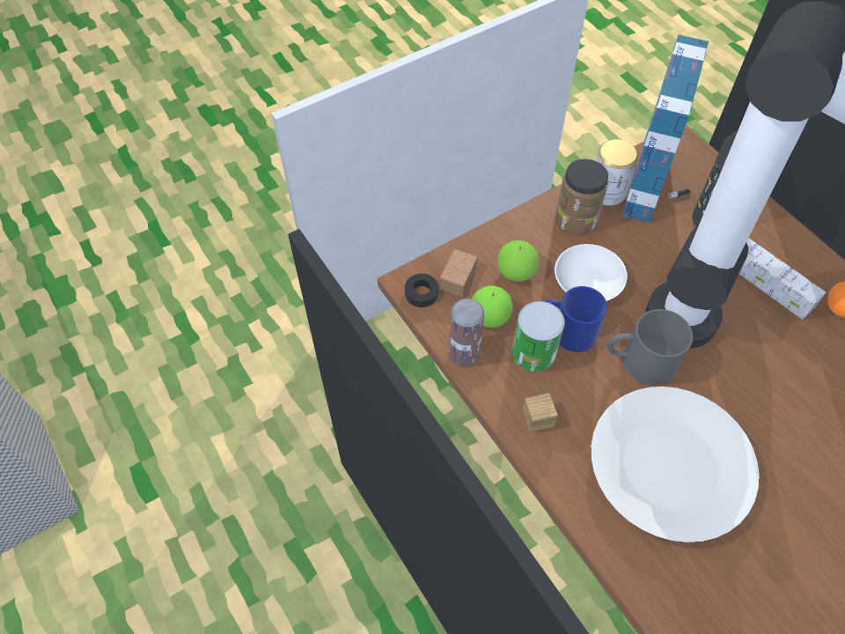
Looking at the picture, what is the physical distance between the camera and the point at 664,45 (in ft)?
9.407

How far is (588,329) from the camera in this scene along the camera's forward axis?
1281 mm

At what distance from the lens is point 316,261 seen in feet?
3.891

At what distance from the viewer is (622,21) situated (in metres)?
2.942

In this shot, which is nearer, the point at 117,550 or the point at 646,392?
the point at 646,392

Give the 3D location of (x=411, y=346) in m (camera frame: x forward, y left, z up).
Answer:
(2.175, 0.031, -0.082)

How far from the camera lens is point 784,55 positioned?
0.870 m

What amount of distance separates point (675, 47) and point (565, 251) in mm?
396

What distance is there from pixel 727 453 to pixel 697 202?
0.497 m

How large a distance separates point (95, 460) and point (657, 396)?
1433 millimetres

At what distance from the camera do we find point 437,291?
4.557ft

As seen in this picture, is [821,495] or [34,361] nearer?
[821,495]

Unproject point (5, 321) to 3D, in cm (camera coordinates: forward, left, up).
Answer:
(222.3, 118.3, -1.4)

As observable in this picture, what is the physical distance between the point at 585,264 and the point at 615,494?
443 millimetres

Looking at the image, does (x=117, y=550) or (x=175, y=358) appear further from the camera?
(x=175, y=358)

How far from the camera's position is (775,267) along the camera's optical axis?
1378mm

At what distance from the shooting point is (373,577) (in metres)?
1.834
